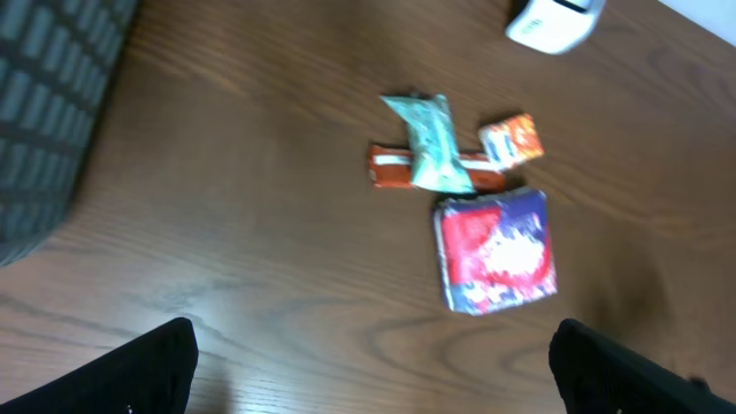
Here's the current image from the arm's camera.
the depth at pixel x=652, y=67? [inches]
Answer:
Approximately 22.4 in.
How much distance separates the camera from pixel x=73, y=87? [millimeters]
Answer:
Approximately 258 mm.
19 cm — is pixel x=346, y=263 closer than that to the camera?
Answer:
No.
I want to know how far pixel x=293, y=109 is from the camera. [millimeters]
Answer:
Approximately 399 mm.
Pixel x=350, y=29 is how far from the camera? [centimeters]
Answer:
Approximately 41.8 cm.
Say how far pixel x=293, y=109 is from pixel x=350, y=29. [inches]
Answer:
Approximately 4.5 in.
